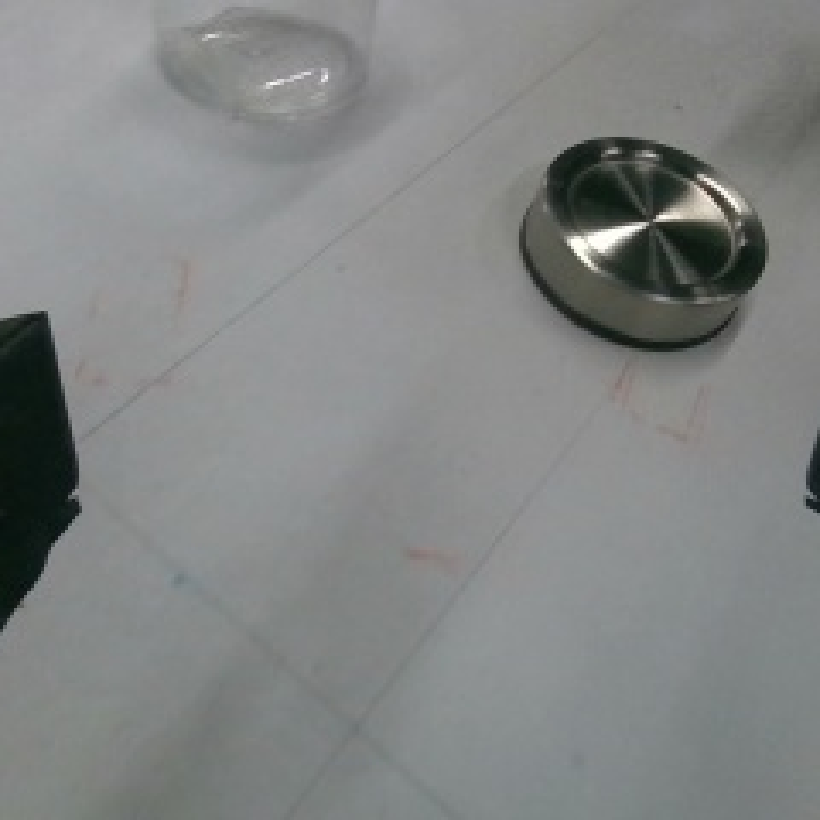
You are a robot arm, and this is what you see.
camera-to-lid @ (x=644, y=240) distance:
217 mm
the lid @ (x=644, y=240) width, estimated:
66 mm
